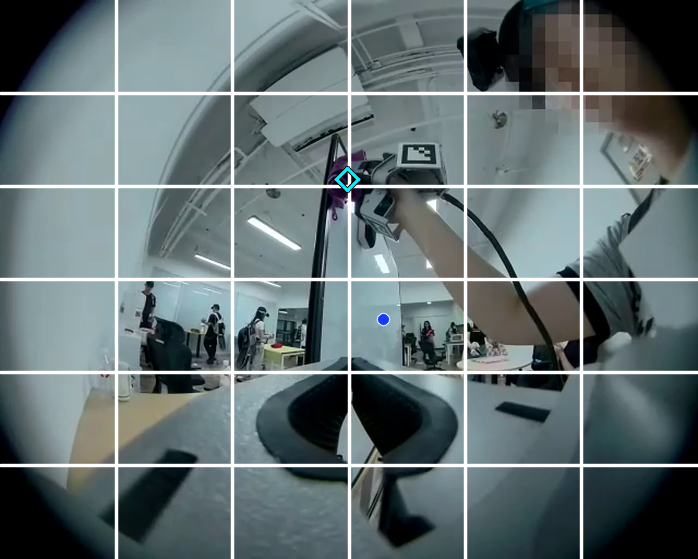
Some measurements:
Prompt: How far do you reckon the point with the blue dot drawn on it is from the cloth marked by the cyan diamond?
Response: Approx. 53.9 cm.

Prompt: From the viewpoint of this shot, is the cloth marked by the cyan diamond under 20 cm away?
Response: No.

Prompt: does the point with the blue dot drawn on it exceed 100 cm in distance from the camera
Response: No.

